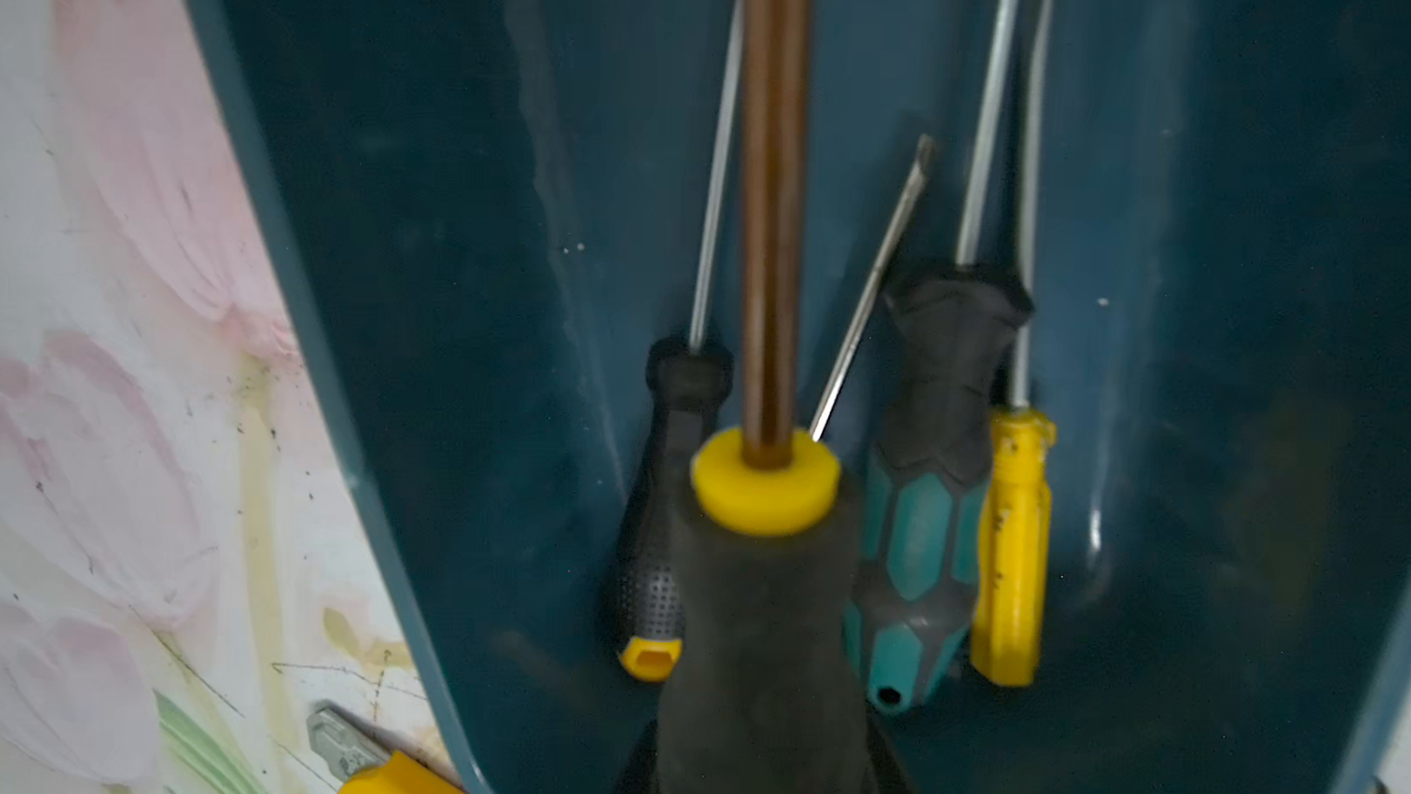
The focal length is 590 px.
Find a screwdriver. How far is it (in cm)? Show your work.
Pixel: (956, 308)
Endpoints: (887, 299), (1020, 324)
Size in the image = sqrt((1020 - 887)^2 + (324 - 299)^2) = 135 px
Physical size ≈ 2.6 cm
Distance from the camera = focal length * physical size / size in the image = 590 * 2.6 / 135 = 11.4 cm
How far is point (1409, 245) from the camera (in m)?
0.078
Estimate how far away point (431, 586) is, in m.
0.109
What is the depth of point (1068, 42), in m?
0.116
